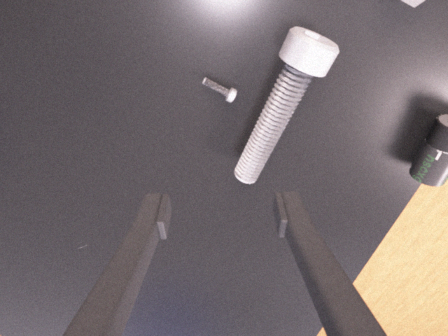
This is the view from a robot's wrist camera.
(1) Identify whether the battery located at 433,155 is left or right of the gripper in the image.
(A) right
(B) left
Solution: (A) right
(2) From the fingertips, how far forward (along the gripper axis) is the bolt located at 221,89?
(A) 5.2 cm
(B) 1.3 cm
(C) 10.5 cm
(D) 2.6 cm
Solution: (C) 10.5 cm
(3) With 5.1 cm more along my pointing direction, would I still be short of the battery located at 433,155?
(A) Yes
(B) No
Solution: (A) Yes
